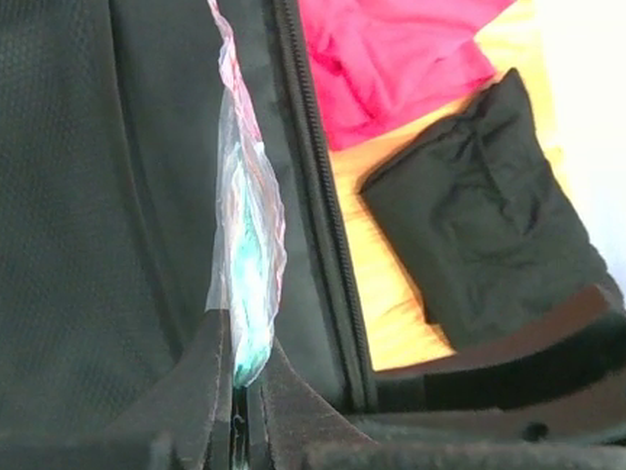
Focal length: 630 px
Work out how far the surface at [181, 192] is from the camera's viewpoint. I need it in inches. 8.8in
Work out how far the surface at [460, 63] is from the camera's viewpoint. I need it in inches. 24.0in
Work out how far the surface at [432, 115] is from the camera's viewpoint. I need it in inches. 23.9in
